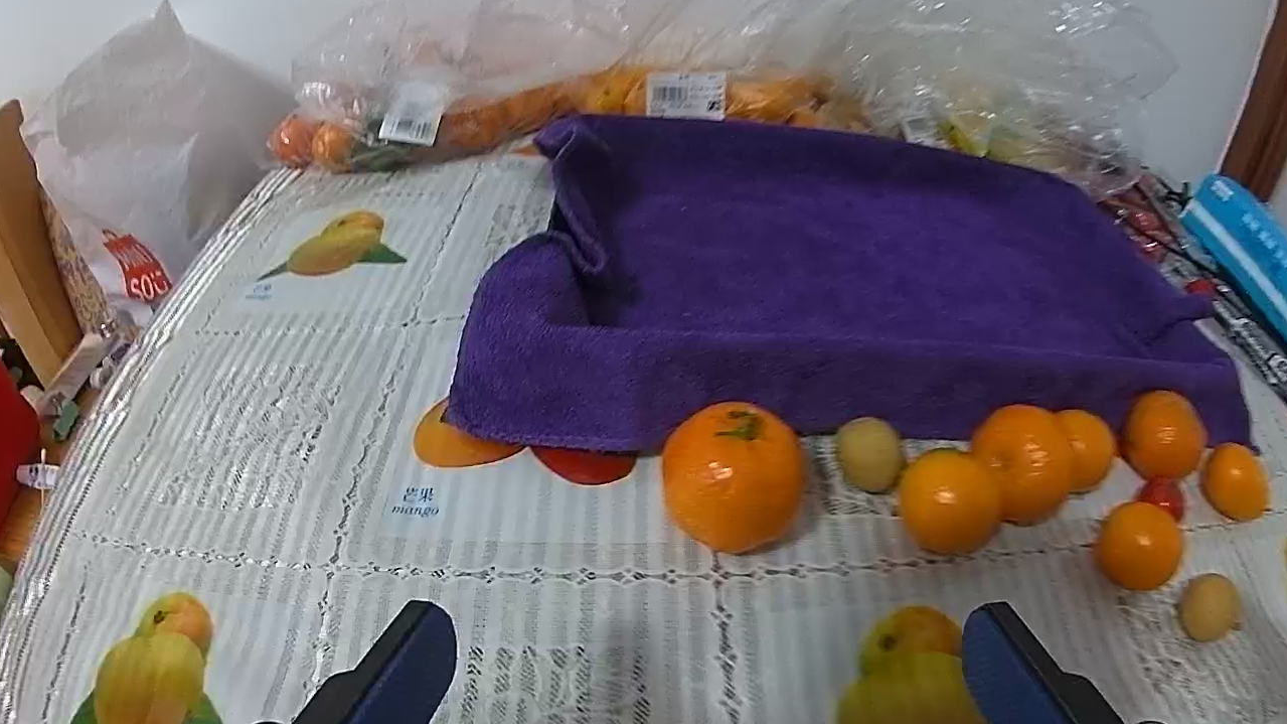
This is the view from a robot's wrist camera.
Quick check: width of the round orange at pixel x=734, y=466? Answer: 4 cm.
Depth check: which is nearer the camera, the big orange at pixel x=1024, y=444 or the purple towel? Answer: The big orange.
